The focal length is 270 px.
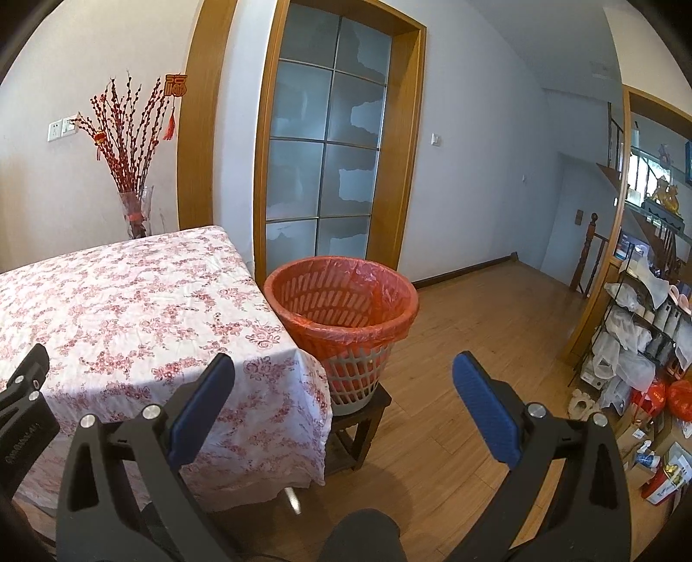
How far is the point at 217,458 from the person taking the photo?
31.4 cm

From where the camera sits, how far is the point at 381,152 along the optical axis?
68.98 inches

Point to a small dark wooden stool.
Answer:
(359, 428)

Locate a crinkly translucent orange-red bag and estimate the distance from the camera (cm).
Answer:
(342, 303), 64.2 cm

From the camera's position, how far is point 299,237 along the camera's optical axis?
1.740 metres

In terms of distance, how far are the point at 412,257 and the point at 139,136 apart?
1.908 m

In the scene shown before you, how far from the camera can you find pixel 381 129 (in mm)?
1692

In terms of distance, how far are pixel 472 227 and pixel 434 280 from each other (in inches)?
27.29

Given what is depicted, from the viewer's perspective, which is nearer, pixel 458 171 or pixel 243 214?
pixel 243 214

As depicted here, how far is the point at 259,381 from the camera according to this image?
0.978 ft

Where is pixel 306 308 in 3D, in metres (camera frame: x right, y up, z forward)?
(-0.089, -0.061, 0.615)

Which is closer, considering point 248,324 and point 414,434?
point 248,324

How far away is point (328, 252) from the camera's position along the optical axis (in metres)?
1.930

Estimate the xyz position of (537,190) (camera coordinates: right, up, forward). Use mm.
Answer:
(2961, 1414, 3108)

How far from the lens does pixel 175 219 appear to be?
982 millimetres

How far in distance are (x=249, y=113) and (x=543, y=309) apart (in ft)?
9.651

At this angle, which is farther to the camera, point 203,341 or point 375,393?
point 375,393

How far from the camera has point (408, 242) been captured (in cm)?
192.1

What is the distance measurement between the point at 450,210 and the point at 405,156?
72.3 centimetres
